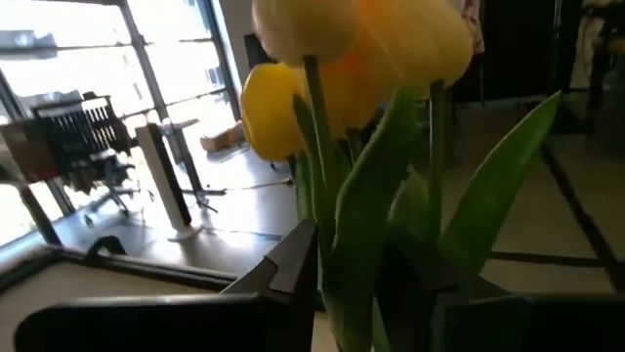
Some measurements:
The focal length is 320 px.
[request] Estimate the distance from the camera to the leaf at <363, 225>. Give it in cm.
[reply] 8.3 cm
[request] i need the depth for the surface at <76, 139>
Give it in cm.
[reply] 209.2 cm
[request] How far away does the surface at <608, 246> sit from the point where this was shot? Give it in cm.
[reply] 167.0 cm
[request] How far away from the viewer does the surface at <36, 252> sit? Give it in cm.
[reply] 69.9 cm
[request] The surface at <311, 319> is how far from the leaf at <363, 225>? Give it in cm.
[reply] 2.8 cm
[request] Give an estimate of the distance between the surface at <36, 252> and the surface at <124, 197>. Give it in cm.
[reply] 326.3 cm
